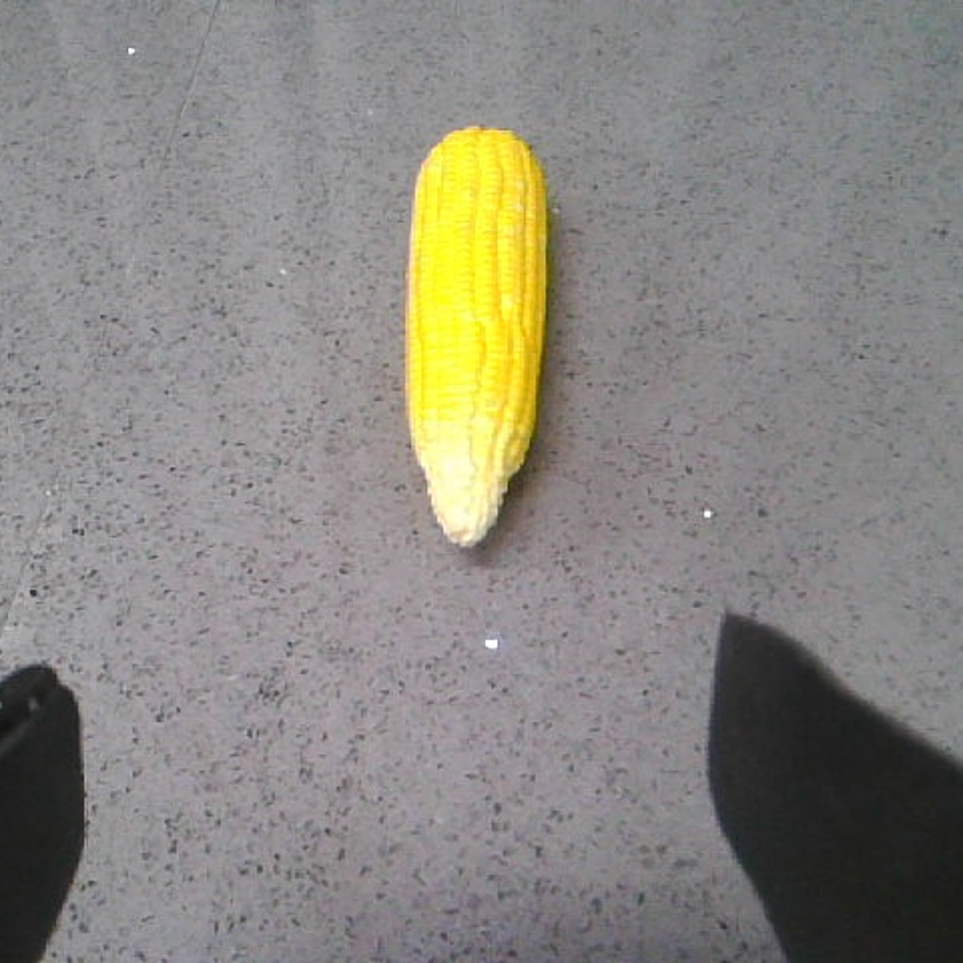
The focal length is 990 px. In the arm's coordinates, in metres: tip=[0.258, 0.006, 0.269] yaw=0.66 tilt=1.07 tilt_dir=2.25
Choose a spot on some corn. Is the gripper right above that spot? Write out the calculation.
Corn: at (476, 271)
Going straight down, the gripper lands: below the picture
Gap right in the picture ≈ 0.024 m
Gap up in the picture ≈ 0.213 m
Picture right, in the arm's axes = (cos(yaw), sin(yaw)) = (cos(0.66), sin(0.66)) = (0.790, 0.613)
Picture up, in the arm's axes = (-sin(yaw), cos(yaw)) = (-0.613, 0.790)
Move = gap right · picture right + gap up · picture up = 0.024 · (0.790, 0.613) + 0.213 · (-0.613, 0.790) = (-0.112, 0.183) m
Target = tip + move = (0.258, 0.006) + (-0.112, 0.183) = (0.146, 0.189) m
Length of the move = √((-0.112)² + 0.183²) = 0.215 m
Lined up (within 0.02 m)? 0.215 ≥ 0.02, so no
